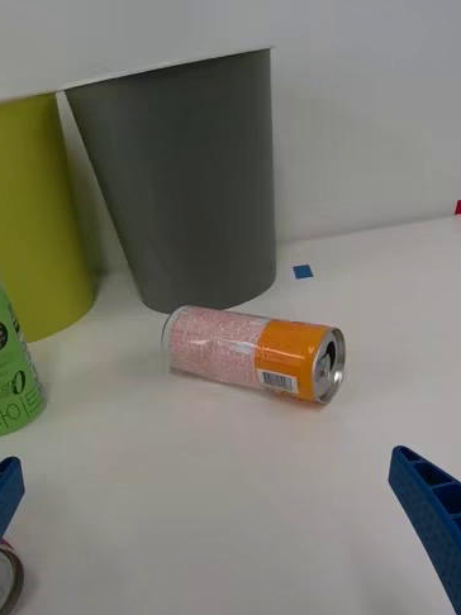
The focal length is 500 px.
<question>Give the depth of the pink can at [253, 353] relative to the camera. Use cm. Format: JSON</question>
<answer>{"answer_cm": 34.8}</answer>
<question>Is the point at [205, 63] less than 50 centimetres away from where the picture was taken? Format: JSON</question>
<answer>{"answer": true}</answer>
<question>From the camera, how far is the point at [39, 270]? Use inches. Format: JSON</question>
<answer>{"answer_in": 19.1}</answer>
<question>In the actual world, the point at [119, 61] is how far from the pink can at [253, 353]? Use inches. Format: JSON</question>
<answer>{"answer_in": 14.8}</answer>
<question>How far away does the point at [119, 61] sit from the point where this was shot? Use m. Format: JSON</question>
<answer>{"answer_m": 0.535}</answer>
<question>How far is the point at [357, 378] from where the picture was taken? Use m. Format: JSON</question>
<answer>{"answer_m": 0.369}</answer>
